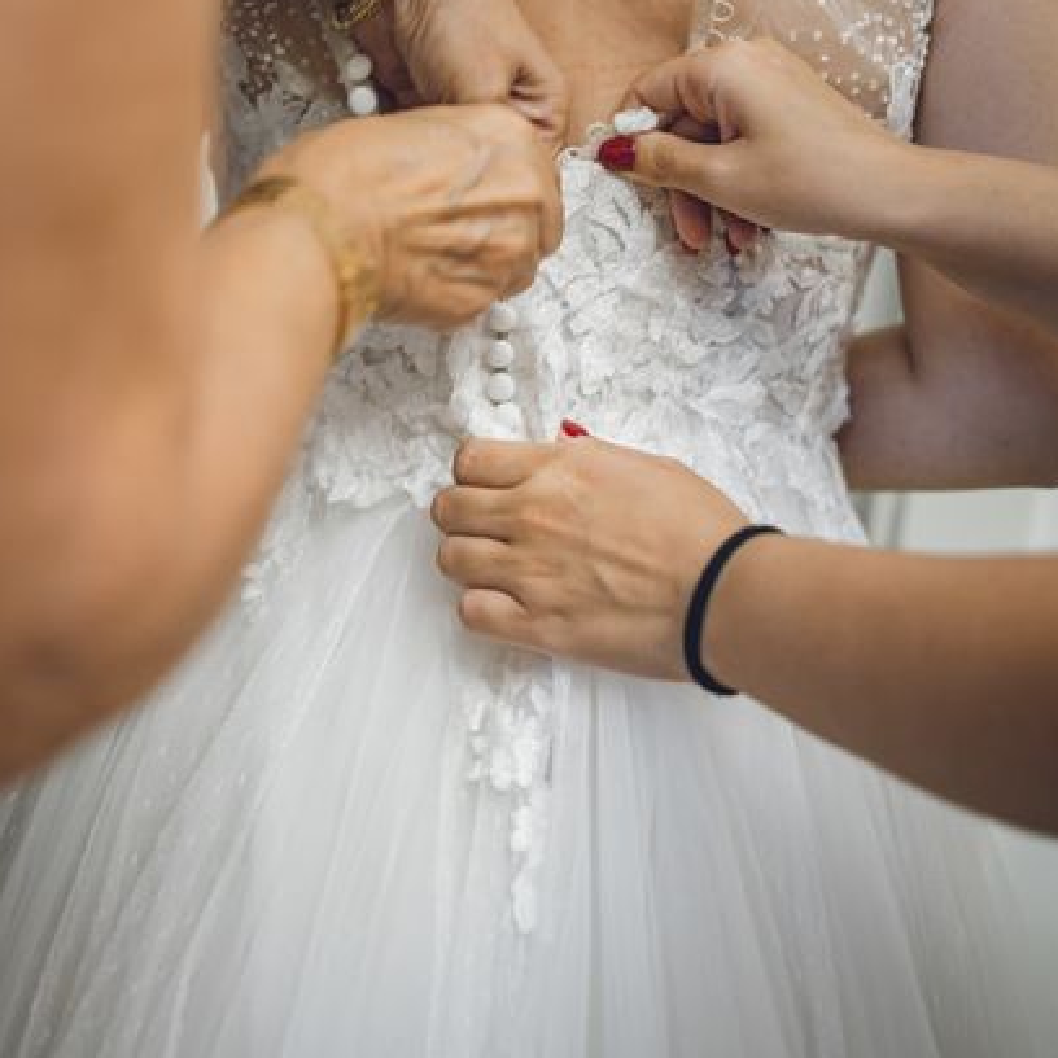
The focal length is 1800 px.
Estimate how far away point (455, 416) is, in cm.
75.1
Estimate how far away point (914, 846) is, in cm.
80.3
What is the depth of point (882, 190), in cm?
73.4
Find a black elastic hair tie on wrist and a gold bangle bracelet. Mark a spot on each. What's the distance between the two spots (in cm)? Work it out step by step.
Black elastic hair tie on wrist: at (701, 608), depth: about 66.8 cm
Gold bangle bracelet: at (335, 247), depth: about 58.2 cm
Gap across the image: about 18.2 cm
Depth gap = 66.8 - 58.2 = 8.6 cm
Straight-line distance = sqrt(gap across the image^2 + depth gap^2) = sqrt(18.2^2 + 8.6^2) = 20.1 cm
